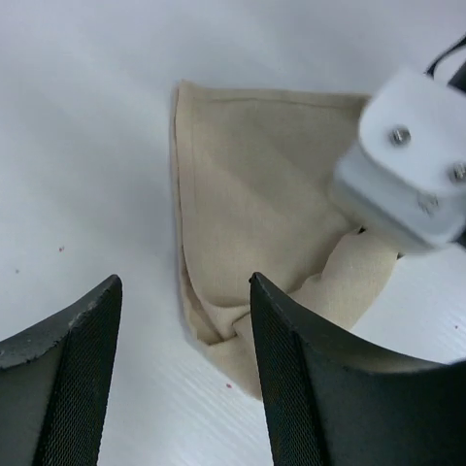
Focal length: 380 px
Question: Tell me the distance from the camera to the point seen at (415, 160). Use m. Leave out the unit.
Answer: 0.111

Question: The point seen at (415, 160) left of the gripper? Reply YES or NO.
Answer: NO

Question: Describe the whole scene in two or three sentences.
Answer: A beige piece of fabric with stitched edges lies partly folded on a pale surface. Two dark, ridged gripper fingers reach in from the bottom of the view. A blurry white part with metal screws covers some of the right side.

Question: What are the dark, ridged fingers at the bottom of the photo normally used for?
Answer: They are normally used for gripping and holding objects.

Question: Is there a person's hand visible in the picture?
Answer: No, no person's hand is visible.

